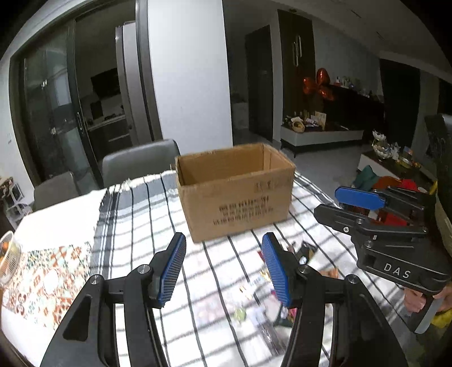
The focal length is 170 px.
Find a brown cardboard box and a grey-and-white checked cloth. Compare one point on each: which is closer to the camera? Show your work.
Brown cardboard box: at (239, 189), depth: about 31.7 cm
Grey-and-white checked cloth: at (141, 214), depth: about 47.1 cm
Comparison: 31.7 < 47.1
Closer: brown cardboard box
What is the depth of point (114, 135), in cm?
270.3
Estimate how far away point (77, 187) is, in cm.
132.9
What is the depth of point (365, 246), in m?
0.076
